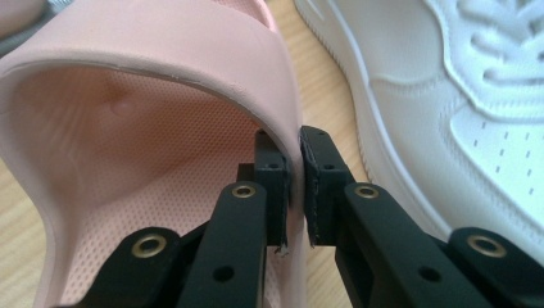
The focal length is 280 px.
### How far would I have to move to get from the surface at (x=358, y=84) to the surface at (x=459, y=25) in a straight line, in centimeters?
6.0

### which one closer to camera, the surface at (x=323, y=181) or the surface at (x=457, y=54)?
surface at (x=323, y=181)

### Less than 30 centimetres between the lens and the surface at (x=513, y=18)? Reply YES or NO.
YES.

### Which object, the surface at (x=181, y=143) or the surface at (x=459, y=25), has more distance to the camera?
surface at (x=181, y=143)

